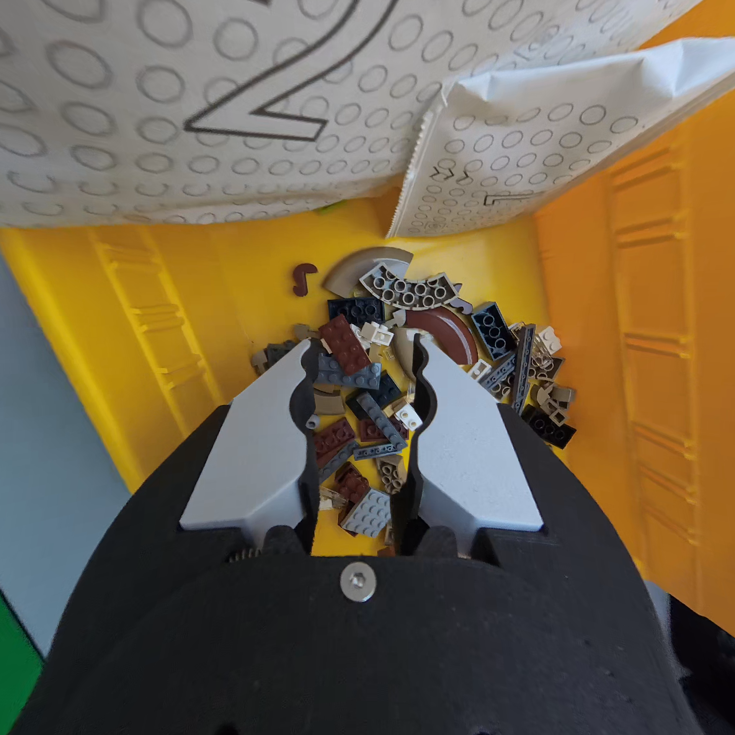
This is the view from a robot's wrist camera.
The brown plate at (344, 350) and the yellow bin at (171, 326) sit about 82 millimetres from each other.
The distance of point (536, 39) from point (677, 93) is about 40 millimetres.
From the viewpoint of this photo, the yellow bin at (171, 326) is 130 millimetres away.
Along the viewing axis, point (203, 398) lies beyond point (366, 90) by 77 millimetres.
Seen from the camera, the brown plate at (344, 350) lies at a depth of 172 millimetres.
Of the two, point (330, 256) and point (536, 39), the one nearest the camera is point (536, 39).
